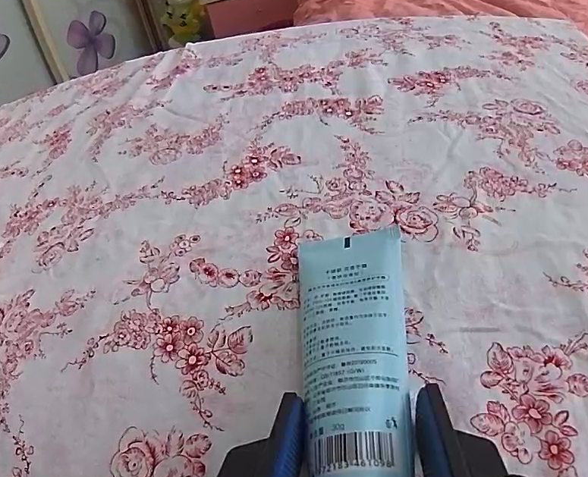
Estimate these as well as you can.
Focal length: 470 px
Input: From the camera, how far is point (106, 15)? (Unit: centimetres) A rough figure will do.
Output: Depth: 175 centimetres.
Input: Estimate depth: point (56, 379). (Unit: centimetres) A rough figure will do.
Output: The depth is 16 centimetres.
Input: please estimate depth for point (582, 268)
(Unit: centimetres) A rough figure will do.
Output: Looks like 14 centimetres.
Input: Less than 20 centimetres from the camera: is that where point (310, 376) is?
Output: Yes
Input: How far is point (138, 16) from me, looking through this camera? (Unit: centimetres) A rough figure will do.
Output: That's 202 centimetres.
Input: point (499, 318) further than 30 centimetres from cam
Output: No
